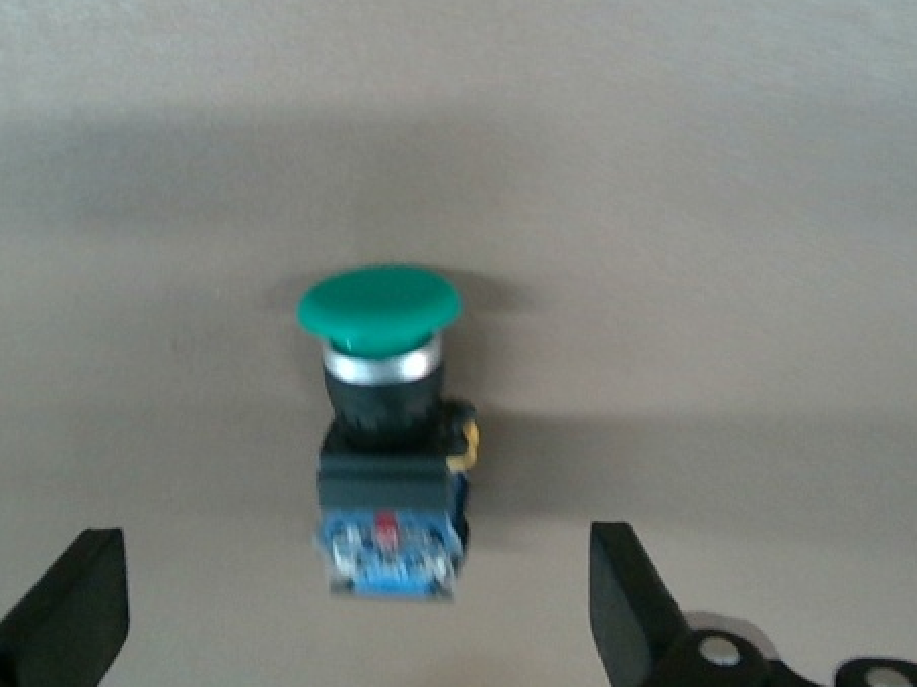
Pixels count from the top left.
Estimate how much forward motion is left before the fingertips come level with the green button. Use a full sentence.
Answer: The approach-axis offset between the TCP and the green button is 2.0 cm.
How far to the left or right of where the gripper is pointing is the green button? Use a full sentence.
Answer: I need to move sideways to line up with the green button, and the move is 0.1 cm right.
To point directly at the green button, which way does the arm need to shift in the wrist camera view, upward or downward? Use a full sentence.
Answer: In image space, the end effector points at the green button after moving up.
